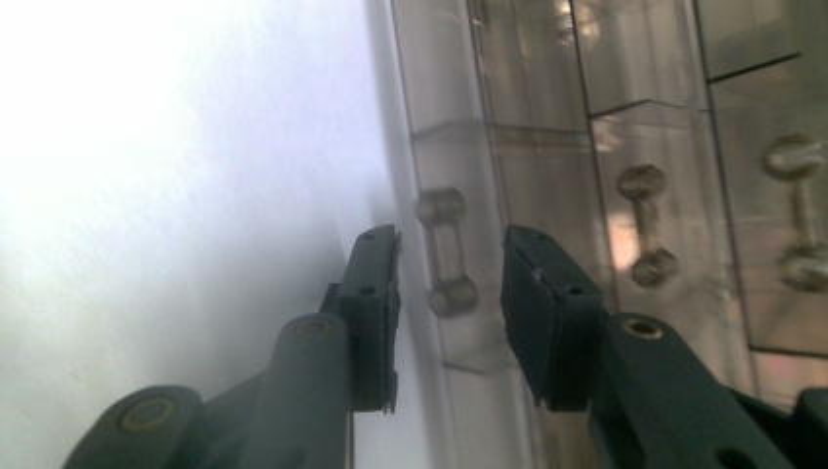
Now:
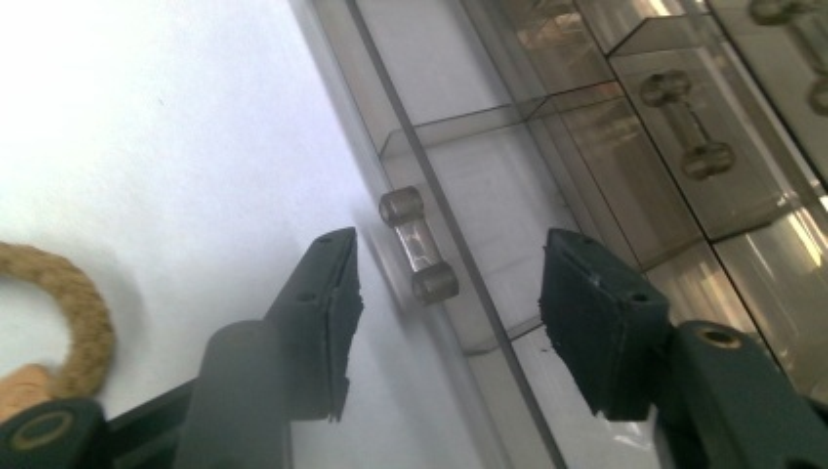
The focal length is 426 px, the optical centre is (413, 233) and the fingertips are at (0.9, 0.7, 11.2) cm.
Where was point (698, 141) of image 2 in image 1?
[654, 247]
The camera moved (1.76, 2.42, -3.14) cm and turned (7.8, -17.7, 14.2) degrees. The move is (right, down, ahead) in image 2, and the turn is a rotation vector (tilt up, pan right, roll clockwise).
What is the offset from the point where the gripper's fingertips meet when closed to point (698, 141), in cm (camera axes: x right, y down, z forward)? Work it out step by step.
In image 1: (654, 247)
Lens distortion: small
With the camera's turn undone = (654, 247) rotated by (-7.8, 17.7, -14.2) degrees = (876, 221)
Disparity in x = 876 - 698 = 178 px
Pixels from centre = 876 - 413 = 463 px
Depth = (focal length × move right - pixels from centre × move ahead) / disparity = (426 × 1.76 - 463 × (-3.14)) / 178 = (749.76 - (-1453.82)) / 178 = 2203.58 / 178 = 12.4 cm
Right of the camera = (x - centre x) × depth / focal length = (698 - 413) × 12.4 / 426 = 8.3 cm
Down from the camera = (y - centre y) × depth / focal length = (141 - 233) × 12.4 / 426 = -2.7 cm
From the fingertips = (right, down, depth) - fingertips = (8.3, -2.7, 12.4) - (0.9, 0.7, 11.2) = (7.4, -3.4, 1.2) cm
Between the fingers? no
